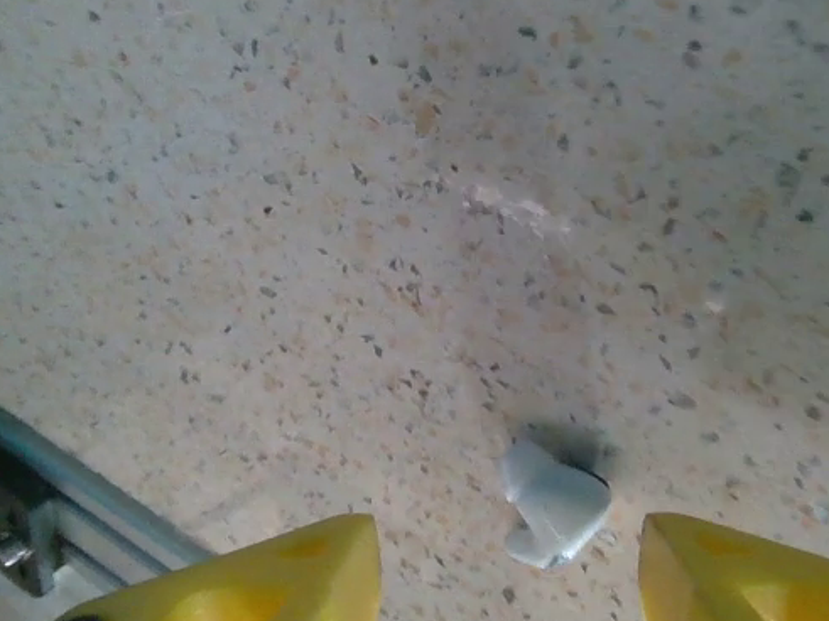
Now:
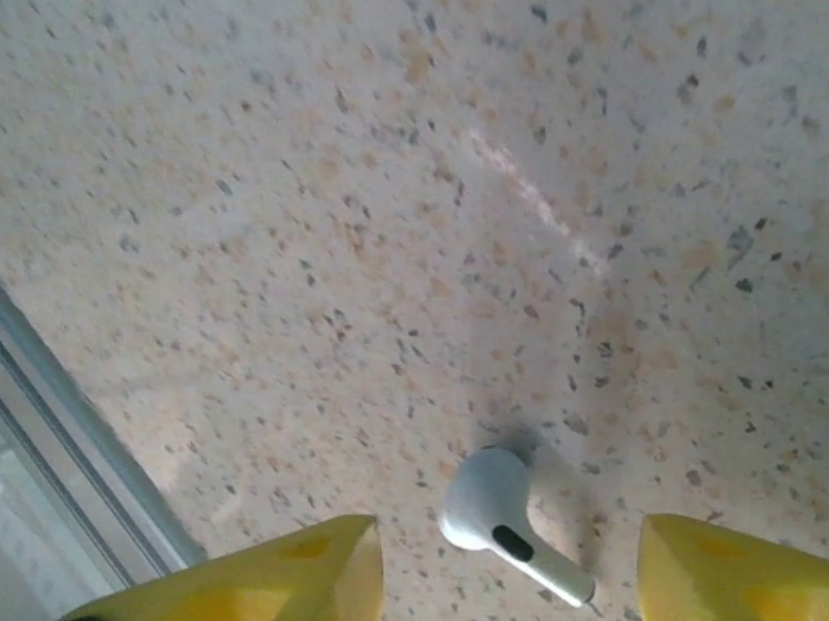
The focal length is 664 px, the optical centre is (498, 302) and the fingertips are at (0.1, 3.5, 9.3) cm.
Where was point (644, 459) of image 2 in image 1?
[758, 412]
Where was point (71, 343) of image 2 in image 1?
[158, 488]
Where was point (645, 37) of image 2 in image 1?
[637, 22]
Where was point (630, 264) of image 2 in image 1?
[686, 233]
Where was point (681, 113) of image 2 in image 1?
[693, 79]
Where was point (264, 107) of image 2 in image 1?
[285, 205]
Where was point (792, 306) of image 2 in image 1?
out of view
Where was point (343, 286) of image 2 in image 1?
[412, 345]
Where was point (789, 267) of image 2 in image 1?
out of view
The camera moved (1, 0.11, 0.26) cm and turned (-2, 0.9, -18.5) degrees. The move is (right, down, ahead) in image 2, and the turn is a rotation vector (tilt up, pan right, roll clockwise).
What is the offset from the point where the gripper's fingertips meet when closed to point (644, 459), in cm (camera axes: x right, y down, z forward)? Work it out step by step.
Same point in image 1: (758, 412)
Lens distortion: small
Without the rotation = (758, 412) rotated by (2, -0.9, 18.5) degrees = (700, 462)
Parallax in x = 700 - 644 = 56 px
Pixels from centre = 700 - 498 = 202 px
Depth = (focal length × move right - pixels from centre × move ahead) / parallax = (664 × 1 - 202 × 0.26) / 56 = (664 - 52.52) / 56 = 611.48 / 56 = 10.9 cm
Right of the camera = (x - centre x) × depth / focal length = (644 - 498) × 10.9 / 664 = 2.4 cm
Down from the camera = (y - centre y) × depth / focal length = (459 - 302) × 10.9 / 664 = 2.6 cm
Offset = (right, down, depth) - fingertips = (2.4, 2.6, 10.9) - (0.1, 3.5, 9.3) = (2.3, -0.9, 1.6) cm
Is that point where the fingertips would close? no
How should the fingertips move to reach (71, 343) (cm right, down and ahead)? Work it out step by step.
Same point in image 1: (158, 488)
Lens distortion: small
Without the rotation = (158, 488) rotated by (2, -0.9, 18.5) degrees = (109, 346)
Parallax in x = 109 - 71 = 38 px
Pixels from centre = 109 - 498 = -389 px
Depth = (focal length × move right - pixels from centre × move ahead) / parallax = (664 × 1 - (-389) × 0.26) / 38 = (664 - (-101.14)) / 38 = 765.14 / 38 = 20.1 cm
Right of the camera ≈ -13.1 cm
Down from the camera ≈ 1.3 cm
Offset = (right, down, depth) - fingertips = (-13.1, 1.3, 20.1) - (0.1, 3.5, 9.3) = (-13.2, -2.2, 10.8) cm
Is that point where the fingertips would close? no
